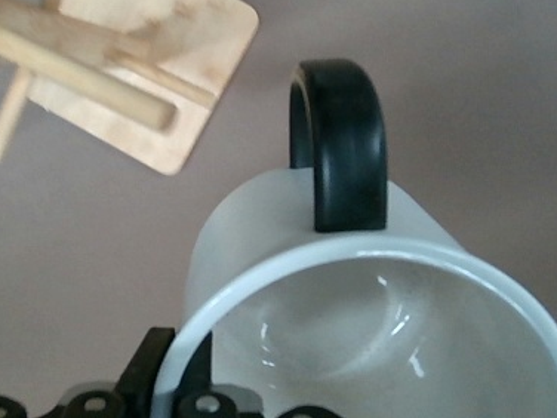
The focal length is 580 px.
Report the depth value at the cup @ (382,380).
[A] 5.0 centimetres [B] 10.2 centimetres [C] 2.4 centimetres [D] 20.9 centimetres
D
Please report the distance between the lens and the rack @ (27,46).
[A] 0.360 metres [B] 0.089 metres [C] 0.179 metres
C
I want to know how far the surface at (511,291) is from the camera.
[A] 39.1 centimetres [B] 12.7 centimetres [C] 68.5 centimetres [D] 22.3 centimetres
B
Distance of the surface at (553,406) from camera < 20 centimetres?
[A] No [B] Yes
B
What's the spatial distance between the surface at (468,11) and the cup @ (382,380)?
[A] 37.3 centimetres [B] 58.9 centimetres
A
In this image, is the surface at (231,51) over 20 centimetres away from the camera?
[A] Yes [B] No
A
